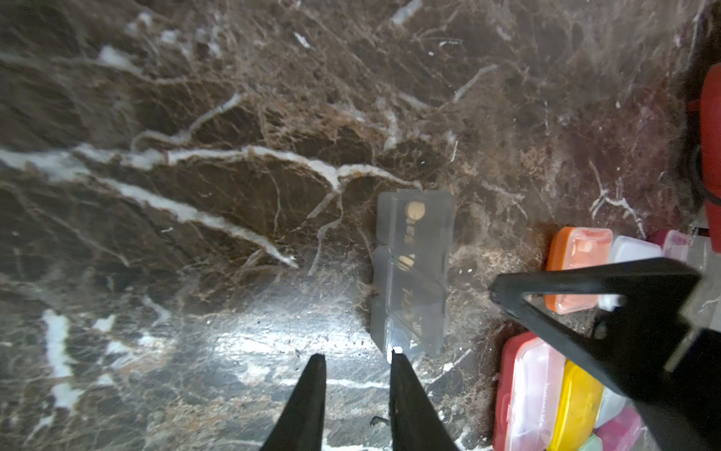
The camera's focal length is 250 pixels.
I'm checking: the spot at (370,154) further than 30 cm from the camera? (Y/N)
N.
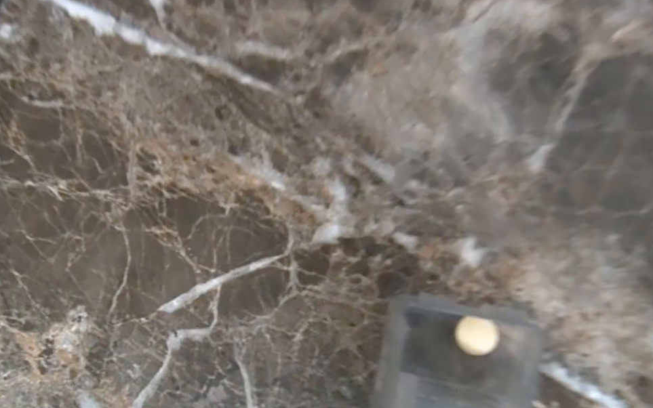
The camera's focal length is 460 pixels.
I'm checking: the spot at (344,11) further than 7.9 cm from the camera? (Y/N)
Y.
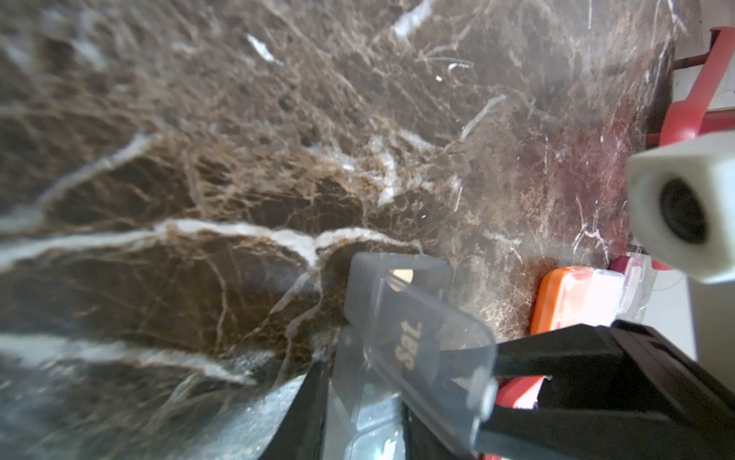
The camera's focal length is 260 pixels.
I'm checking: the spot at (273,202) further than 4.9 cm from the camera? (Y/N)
Y.
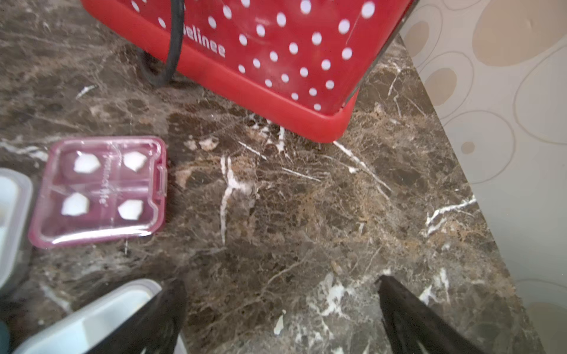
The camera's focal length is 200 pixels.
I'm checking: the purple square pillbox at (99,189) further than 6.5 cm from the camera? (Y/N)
Y.
